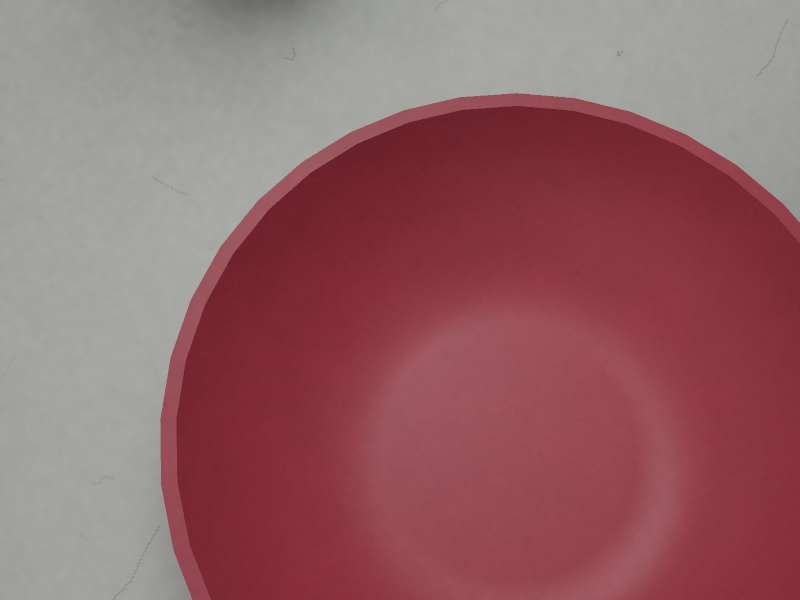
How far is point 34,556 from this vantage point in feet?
0.683

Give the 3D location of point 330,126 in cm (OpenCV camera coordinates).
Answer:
(-1.7, -4.3, 24.0)

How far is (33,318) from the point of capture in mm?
224

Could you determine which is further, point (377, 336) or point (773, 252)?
point (377, 336)

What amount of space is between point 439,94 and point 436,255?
48mm

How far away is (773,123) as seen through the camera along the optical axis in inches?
9.54

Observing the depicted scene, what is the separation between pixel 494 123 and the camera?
0.670 feet

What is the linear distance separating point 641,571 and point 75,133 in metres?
0.168

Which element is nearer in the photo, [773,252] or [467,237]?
[773,252]

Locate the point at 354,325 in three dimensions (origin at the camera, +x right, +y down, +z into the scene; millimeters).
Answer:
(-10, 6, 216)

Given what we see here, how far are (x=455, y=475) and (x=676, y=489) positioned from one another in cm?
4.8

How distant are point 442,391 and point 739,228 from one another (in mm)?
73

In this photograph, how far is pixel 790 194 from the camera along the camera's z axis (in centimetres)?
23.7

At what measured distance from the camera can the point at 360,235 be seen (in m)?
0.212

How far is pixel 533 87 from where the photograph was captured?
0.244m

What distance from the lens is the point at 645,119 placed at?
0.659 ft

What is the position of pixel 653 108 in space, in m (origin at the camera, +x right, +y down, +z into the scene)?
(0.064, -0.048, 0.243)

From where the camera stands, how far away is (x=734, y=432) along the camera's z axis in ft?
0.679

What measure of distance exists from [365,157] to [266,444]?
63 mm

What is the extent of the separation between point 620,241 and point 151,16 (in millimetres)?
133
